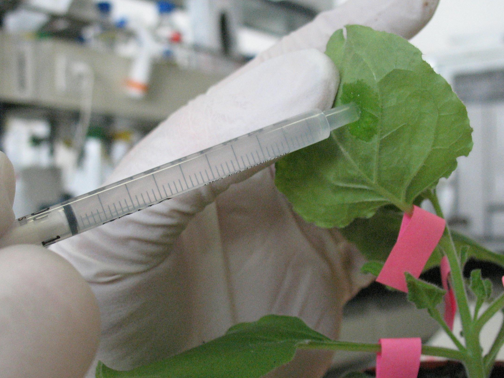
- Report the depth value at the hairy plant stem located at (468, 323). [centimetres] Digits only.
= 17.9
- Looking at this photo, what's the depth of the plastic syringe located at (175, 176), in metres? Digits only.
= 0.167
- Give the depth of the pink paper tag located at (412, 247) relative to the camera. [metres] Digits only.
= 0.178
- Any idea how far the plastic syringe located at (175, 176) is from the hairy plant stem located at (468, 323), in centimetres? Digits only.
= 7.5
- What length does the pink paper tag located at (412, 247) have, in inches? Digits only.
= 0.8
